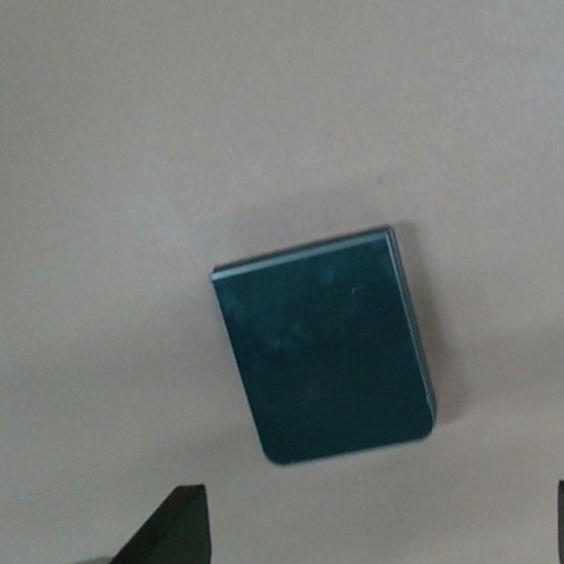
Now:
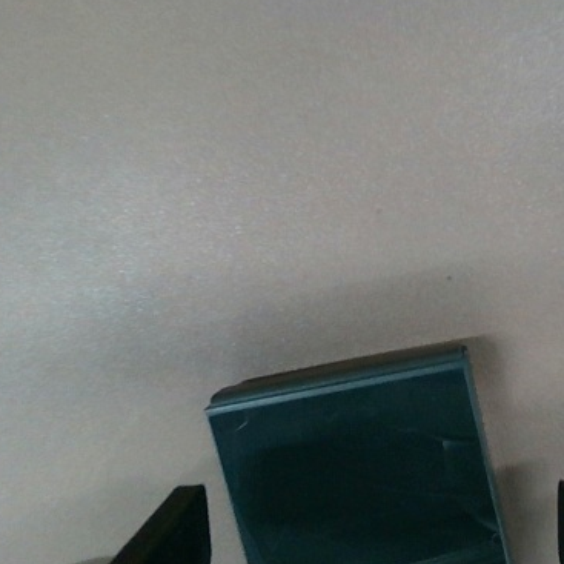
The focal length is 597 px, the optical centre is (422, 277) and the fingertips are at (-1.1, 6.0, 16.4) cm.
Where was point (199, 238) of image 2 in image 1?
[201, 159]
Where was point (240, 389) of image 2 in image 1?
[234, 263]
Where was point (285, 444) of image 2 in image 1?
[266, 297]
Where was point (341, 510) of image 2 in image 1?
[308, 345]
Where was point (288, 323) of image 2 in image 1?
[266, 217]
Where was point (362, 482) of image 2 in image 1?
[321, 323]
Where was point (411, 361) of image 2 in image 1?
[351, 236]
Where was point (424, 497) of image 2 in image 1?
[364, 331]
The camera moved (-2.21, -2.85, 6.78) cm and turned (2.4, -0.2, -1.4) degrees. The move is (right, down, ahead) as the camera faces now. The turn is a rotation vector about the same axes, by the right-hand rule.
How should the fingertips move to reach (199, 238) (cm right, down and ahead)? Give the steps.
Match in image 1: (201, 159)
Lens distortion: small
Without the rotation = (201, 159) rotated by (-2.4, 0.2, 1.4) degrees = (208, 180)
Shift in y = 180 - 238 = -58 px
Pixels from centre = 180 - 277 = -97 px
Depth = (focal length * move down - pixels from centre * move ahead) / shift = (597 * (-2.85) - (-97) * 6.78) / (-58) = (-1701.45 - (-657.66)) / (-58) = -1043.79 / (-58) = 18.0 cm
Right of the camera = (x - centre x) * depth / focal length = (199 - 422) * 18.0 / 597 = -6.7 cm
Down from the camera = (y - centre y) * depth / focal length = (238 - 277) * 18.0 / 597 = -1.2 cm
From the fingertips = (right, down, depth) - fingertips = (-6.7, -1.2, 18.0) - (-1.1, 6.0, 16.4) = (-5.6, -7.2, 1.6) cm
Would the fingertips close on that exact spot? no
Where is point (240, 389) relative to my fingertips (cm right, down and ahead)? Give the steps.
Match in image 1: (234, 263)
Lens distortion: small
Without the rotation = (234, 263) rotated by (-2.4, 0.2, 1.4) degrees = (236, 283)
Shift in y = 283 - 389 = -106 px
Pixels from centre = 283 - 277 = 6 px
Depth = (focal length * move down - pixels from centre * move ahead) / shift = (597 * (-2.85) - 6 * 6.78) / (-106) = (-1701.45 - 40.68) / (-106) = -1742.13 / (-106) = 16.4 cm
Right of the camera = (x - centre x) * depth / focal length = (240 - 422) * 16.4 / 597 = -5.0 cm
Down from the camera = (y - centre y) * depth / focal length = (389 - 277) * 16.4 / 597 = 3.1 cm
From the fingertips = (right, down, depth) - fingertips = (-5.0, 3.1, 16.4) - (-1.1, 6.0, 16.4) = (-3.9, -2.9, 0.0) cm
Would the fingertips close on that exact spot? no
